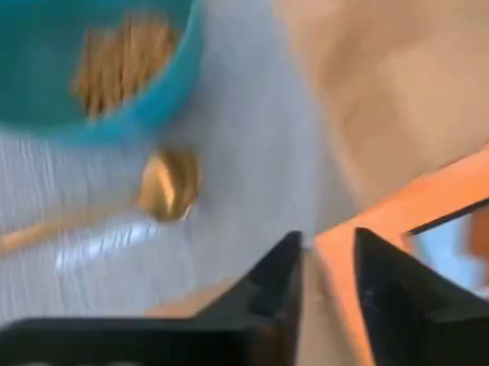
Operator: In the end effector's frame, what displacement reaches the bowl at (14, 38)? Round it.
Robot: 19 centimetres left, 7 centimetres up, 16 centimetres forward.
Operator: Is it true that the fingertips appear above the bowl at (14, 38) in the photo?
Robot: No.
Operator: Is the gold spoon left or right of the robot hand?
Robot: Left.
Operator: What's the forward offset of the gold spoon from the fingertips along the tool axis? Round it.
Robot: 11 centimetres.
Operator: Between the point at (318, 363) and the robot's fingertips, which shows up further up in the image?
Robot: The robot's fingertips.
